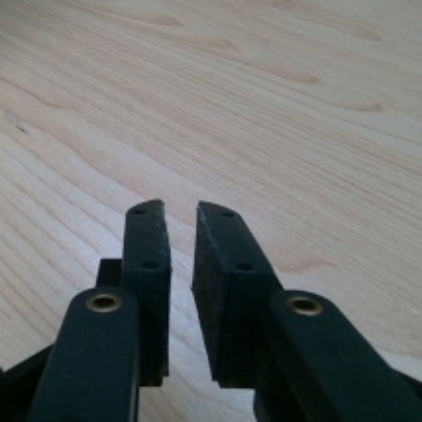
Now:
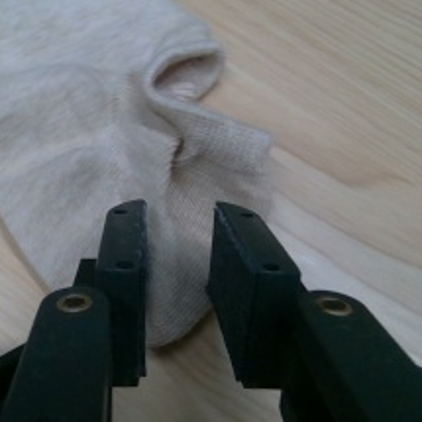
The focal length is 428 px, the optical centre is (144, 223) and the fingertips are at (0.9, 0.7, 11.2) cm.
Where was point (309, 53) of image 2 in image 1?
[248, 168]
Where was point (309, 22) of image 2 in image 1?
[246, 144]
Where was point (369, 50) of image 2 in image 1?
[295, 162]
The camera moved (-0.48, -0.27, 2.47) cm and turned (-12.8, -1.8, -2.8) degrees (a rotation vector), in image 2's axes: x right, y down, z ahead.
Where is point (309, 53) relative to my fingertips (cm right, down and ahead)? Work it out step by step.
Same point in image 1: (248, 168)
Lens distortion: small
Without the rotation = (248, 168) rotated by (12.8, 1.8, 2.8) degrees = (274, 71)
Parallax in x = 274 - 309 = -35 px
Pixels from centre = 274 - 144 = 130 px
Depth = (focal length × move right - pixels from centre × move ahead) / parallax = (428 × (-0.48) - 130 × 2.47) / (-35) = (-205.44 - 321.1) / (-35) = -526.54 / (-35) = 15.0 cm
Right of the camera = (x - centre x) × depth / focal length = (309 - 144) × 15.0 / 428 = 5.8 cm
Down from the camera = (y - centre y) × depth / focal length = (53 - 223) × 15.0 / 428 = -6.0 cm
From the fingertips = (right, down, depth) - fingertips = (5.8, -6.0, 15.0) - (0.9, 0.7, 11.2) = (4.9, -6.7, 3.8) cm
Between the fingers? no
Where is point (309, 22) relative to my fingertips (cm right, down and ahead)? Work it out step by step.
Same point in image 1: (246, 144)
Lens distortion: small
Without the rotation = (246, 144) rotated by (12.8, 1.8, 2.8) degrees = (274, 44)
Parallax in x = 274 - 309 = -35 px
Pixels from centre = 274 - 144 = 130 px
Depth = (focal length × move right - pixels from centre × move ahead) / parallax = (428 × (-0.48) - 130 × 2.47) / (-35) = (-205.44 - 321.1) / (-35) = -526.54 / (-35) = 15.0 cm
Right of the camera = (x - centre x) × depth / focal length = (309 - 144) × 15.0 / 428 = 5.8 cm
Down from the camera = (y - centre y) × depth / focal length = (22 - 223) × 15.0 / 428 = -7.0 cm
From the fingertips = (right, down, depth) - fingertips = (5.8, -7.0, 15.0) - (0.9, 0.7, 11.2) = (4.9, -7.7, 3.8) cm
Between the fingers? no
